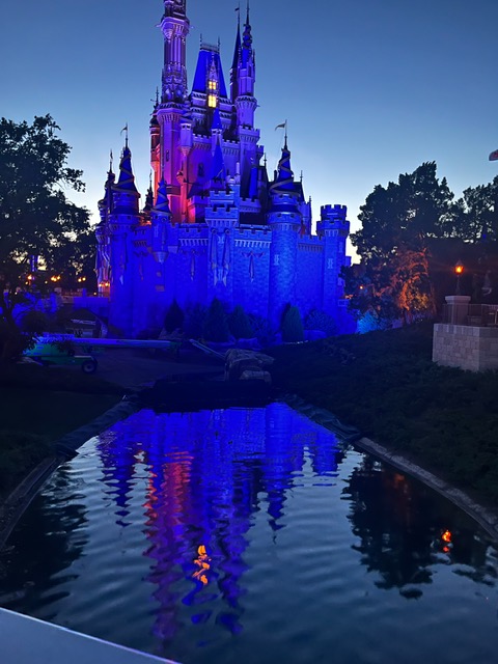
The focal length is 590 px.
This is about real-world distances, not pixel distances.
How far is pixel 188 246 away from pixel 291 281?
33.8ft

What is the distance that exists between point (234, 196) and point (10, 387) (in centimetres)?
3354

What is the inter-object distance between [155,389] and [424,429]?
15.1 metres

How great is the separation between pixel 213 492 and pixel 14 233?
1749cm

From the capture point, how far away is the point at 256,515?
12.2 metres

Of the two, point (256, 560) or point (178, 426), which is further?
point (178, 426)

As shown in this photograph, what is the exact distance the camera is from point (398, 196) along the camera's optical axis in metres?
41.6

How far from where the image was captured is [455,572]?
9633 millimetres

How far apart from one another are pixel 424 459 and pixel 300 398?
13116 millimetres

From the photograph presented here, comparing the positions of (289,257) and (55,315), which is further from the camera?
(289,257)

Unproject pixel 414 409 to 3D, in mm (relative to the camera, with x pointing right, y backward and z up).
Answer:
(5454, -19484, -2548)

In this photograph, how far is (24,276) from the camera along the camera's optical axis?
92.4 ft

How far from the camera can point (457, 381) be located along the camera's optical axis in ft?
64.3

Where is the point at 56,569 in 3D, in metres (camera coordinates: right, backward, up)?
(-3.03, -9.32, -3.74)

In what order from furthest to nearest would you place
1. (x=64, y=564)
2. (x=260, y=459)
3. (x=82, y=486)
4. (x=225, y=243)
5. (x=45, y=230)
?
(x=225, y=243)
(x=45, y=230)
(x=260, y=459)
(x=82, y=486)
(x=64, y=564)

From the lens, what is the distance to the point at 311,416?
80.5 ft

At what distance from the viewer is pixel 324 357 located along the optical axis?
121 ft

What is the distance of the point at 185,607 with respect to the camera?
26.6 ft

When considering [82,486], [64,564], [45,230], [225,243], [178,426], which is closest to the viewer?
[64,564]

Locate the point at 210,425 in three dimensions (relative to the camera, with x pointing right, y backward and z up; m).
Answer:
(-1.48, -22.45, -3.57)

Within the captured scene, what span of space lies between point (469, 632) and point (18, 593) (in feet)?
20.4

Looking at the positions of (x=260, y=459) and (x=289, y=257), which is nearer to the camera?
(x=260, y=459)

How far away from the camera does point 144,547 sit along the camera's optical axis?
10.2m
